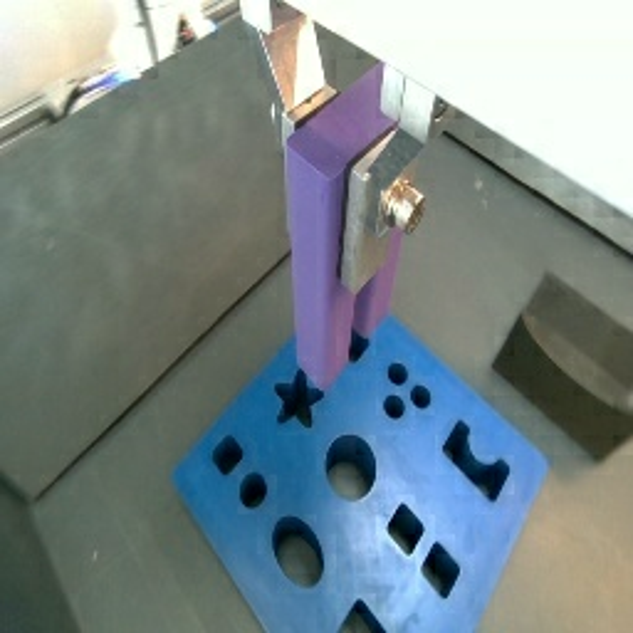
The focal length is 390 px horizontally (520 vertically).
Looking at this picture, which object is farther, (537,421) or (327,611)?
(537,421)

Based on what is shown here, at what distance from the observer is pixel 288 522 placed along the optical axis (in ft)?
1.050

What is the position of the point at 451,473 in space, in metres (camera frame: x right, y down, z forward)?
(0.119, 0.097, 0.323)

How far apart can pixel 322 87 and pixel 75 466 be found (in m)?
0.380

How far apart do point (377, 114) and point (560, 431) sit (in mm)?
373

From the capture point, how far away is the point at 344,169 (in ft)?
0.388

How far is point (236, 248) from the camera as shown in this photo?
0.451m

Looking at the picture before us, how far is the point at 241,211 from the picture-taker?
44.4cm

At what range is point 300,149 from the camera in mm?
121

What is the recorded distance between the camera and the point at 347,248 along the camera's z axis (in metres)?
0.134

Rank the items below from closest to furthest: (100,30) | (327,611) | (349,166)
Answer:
1. (349,166)
2. (327,611)
3. (100,30)

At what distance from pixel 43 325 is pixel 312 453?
245 millimetres

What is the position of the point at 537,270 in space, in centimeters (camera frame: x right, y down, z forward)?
(28.7, -4.6, 48.3)

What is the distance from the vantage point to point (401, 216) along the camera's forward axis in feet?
0.375

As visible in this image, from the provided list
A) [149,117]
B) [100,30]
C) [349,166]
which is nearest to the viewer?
[349,166]

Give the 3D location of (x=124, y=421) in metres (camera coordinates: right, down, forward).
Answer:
(-0.192, 0.080, 0.401)

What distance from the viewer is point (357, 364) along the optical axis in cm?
37.0

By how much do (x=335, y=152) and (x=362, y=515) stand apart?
24.7 centimetres

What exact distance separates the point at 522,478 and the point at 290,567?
205 mm

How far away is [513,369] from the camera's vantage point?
40.1cm

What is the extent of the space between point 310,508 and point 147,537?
157mm

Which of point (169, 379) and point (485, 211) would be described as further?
point (485, 211)

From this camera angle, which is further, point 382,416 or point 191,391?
point 191,391
